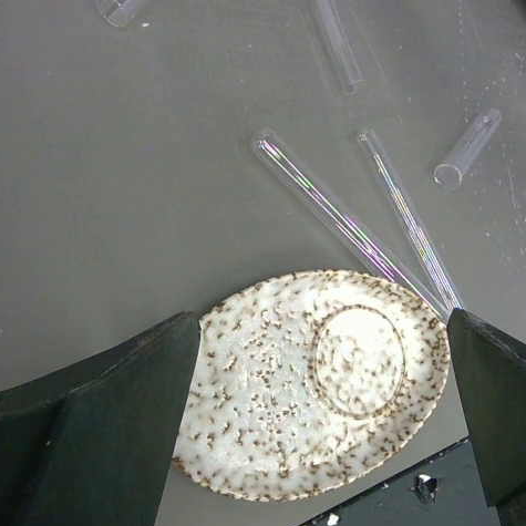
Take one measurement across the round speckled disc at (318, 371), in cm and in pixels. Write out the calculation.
Real size ≈ 12.0 cm
Edges: (293, 499), (339, 272)
Apparent size = sqrt((339 - 293)^2 + (499 - 272)^2) = 232 px
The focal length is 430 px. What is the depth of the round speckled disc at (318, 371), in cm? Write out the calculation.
Distance = focal length * real size / apparent size = 430 * 12.0 / 232 = 22.2 cm
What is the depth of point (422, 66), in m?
0.359
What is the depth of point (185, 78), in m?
0.248
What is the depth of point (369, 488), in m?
0.244
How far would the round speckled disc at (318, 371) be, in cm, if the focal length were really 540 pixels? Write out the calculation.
Distance = focal length * real size / apparent size = 540 * 12.0 / 232 = 27.9 cm
